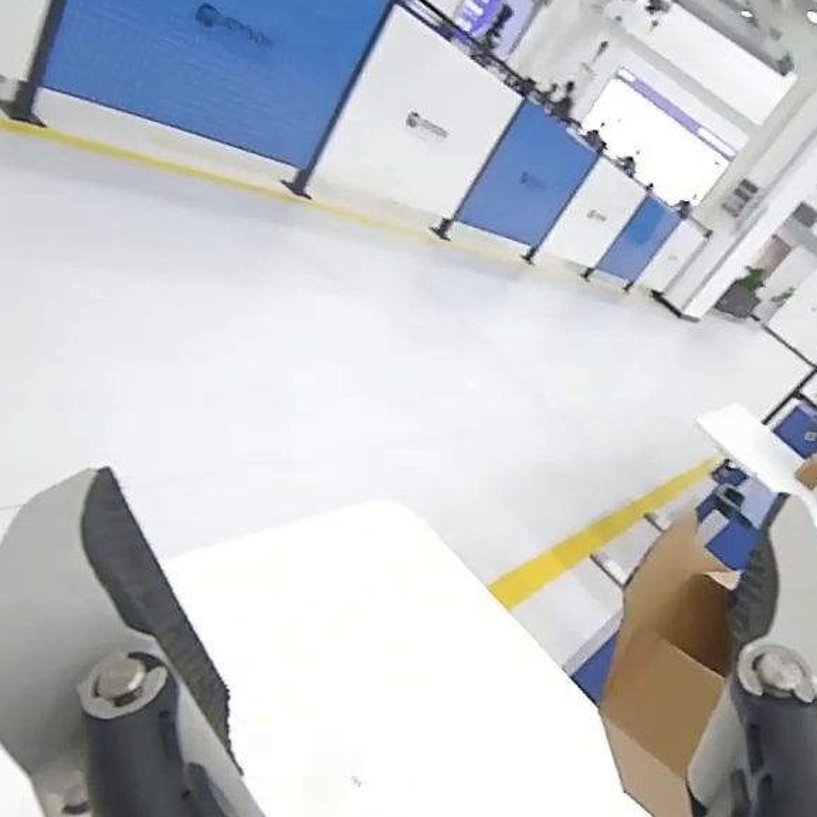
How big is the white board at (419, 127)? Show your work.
Physical span ≈ 90.8 cm
Edge pixels: (383, 198), (459, 50)
Apparent span = √((459 - 383)² + (198 - 50)²) = 166 px
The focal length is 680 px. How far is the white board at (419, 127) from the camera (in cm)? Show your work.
Distance = focal length · physical span / apparent span = 680 · 90.8 / 166 = 372.0 cm
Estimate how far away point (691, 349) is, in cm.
707.3
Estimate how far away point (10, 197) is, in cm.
201.4
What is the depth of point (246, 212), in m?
3.012
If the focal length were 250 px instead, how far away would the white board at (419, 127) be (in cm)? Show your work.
Distance = focal length · physical span / apparent span = 250 · 90.8 / 166 = 136.7 cm
